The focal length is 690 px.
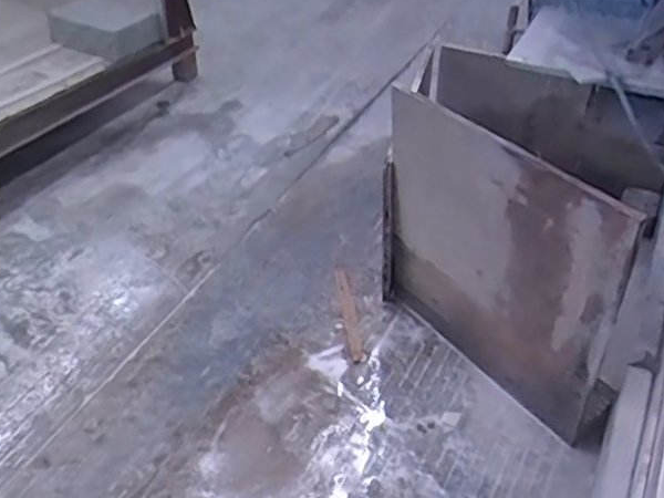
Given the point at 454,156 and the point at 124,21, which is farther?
the point at 124,21

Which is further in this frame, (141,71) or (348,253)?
(141,71)

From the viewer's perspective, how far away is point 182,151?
2.066 m

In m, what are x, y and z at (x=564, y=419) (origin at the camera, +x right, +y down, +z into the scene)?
(0.464, 0.340, 1.379)

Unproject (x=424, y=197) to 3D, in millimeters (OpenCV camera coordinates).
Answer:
(180, -100, 1351)

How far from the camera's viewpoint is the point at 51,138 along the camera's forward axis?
2.029 meters

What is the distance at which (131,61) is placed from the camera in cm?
211.1

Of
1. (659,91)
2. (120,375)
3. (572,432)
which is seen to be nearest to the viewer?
(659,91)

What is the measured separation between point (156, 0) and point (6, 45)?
44.9 cm

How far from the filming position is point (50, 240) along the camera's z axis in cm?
184.3

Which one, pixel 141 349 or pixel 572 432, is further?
pixel 141 349

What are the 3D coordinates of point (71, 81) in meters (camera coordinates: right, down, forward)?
(-0.757, -0.487, 2.022)

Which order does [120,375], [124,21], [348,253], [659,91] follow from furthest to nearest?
1. [124,21]
2. [348,253]
3. [120,375]
4. [659,91]

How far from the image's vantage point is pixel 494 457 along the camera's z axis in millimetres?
1397

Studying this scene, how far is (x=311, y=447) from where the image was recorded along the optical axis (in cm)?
141.7

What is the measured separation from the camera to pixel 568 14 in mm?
1131

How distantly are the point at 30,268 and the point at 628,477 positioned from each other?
1.443 m

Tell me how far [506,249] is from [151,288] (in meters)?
0.905

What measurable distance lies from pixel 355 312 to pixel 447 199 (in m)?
0.481

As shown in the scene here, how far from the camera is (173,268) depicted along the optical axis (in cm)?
178.8

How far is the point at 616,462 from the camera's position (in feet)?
3.747

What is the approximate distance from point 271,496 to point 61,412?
1.623 ft

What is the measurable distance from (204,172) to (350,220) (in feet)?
1.551
